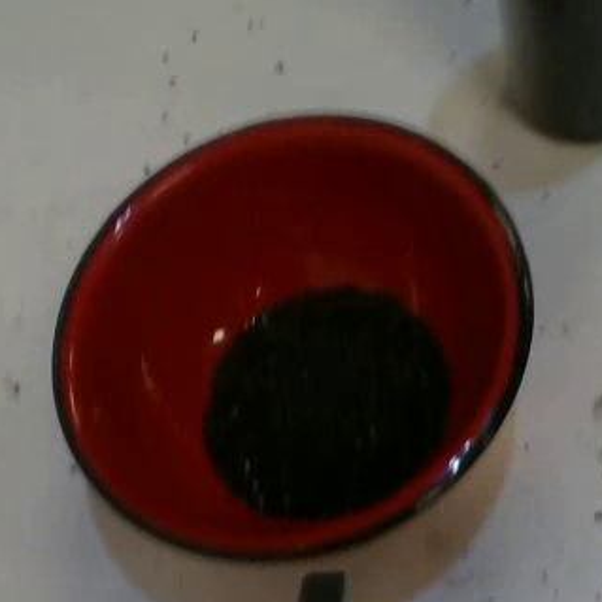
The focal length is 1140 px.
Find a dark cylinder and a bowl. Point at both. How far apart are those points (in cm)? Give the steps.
Dark cylinder: at (589, 40), depth ≈ 38.7 cm
Bowl: at (295, 333), depth ≈ 42.3 cm
Offset in the image plane ≈ 14.0 cm
Depth offset = 42.3 − 38.7 = 3.6 cm
Total distance = √(offset in the image plane² + depth offset²) = √(14.0² + 3.6²) = 14.5 cm
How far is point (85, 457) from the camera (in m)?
0.362
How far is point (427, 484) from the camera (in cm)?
33.0
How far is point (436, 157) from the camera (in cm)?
37.6
